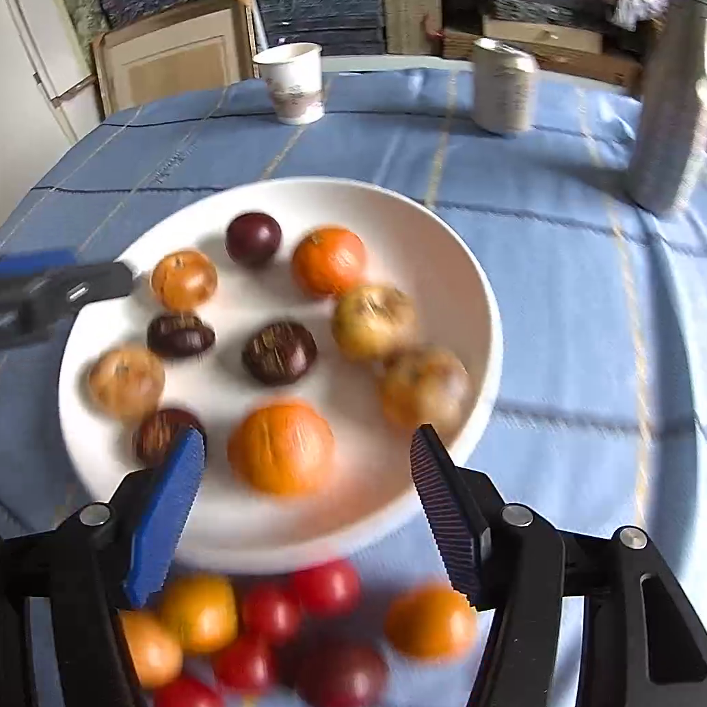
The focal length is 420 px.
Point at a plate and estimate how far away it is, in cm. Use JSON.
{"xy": [239, 528], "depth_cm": 17.8}
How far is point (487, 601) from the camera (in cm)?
6.1
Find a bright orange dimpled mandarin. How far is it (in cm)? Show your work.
Location: (331, 256)
Edge pixels: (291, 262), (366, 262)
Apparent span = 366 - 291 = 75 px
Actual span ≈ 4.4 cm
Distance = focal length × actual span / apparent span = 420 × 4.4 / 75 = 24.6 cm
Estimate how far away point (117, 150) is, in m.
0.505
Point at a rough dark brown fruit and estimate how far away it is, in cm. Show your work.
Location: (281, 351)
Edge pixels: (254, 377), (307, 329)
Apparent span = √((307 - 254)² + (377 - 329)²) = 72 px
Actual span ≈ 3.7 cm
Distance = focal length × actual span / apparent span = 420 × 3.7 / 72 = 21.6 cm
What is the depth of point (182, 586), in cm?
15.2
